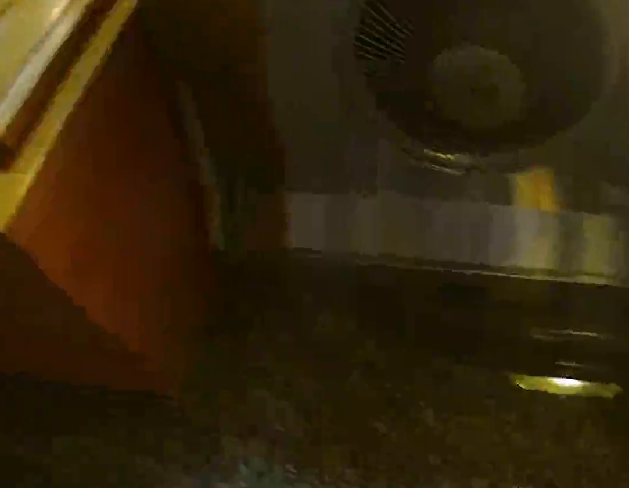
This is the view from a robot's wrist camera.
measured depth of the spot at pixel (261, 191) ... 60.7 cm
measured depth of the spot at pixel (568, 444) ... 46.7 cm
measured depth of the spot at pixel (536, 74) ... 42.4 cm
measured depth of the spot at pixel (380, 268) ... 58.2 cm
